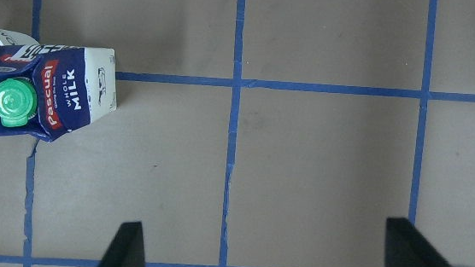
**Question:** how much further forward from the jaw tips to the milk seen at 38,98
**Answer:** 6.7 in.

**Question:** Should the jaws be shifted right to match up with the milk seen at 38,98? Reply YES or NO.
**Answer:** NO

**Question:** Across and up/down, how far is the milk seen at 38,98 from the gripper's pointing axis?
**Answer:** Left 6.8 in / up 1.1 in.

